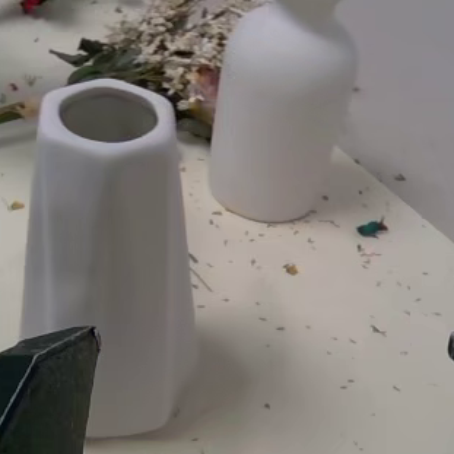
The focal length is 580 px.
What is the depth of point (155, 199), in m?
0.179
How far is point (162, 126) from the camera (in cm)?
17.3
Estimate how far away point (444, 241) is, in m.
0.391
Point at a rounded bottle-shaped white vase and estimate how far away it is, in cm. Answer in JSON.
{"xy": [291, 62], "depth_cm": 30.0}
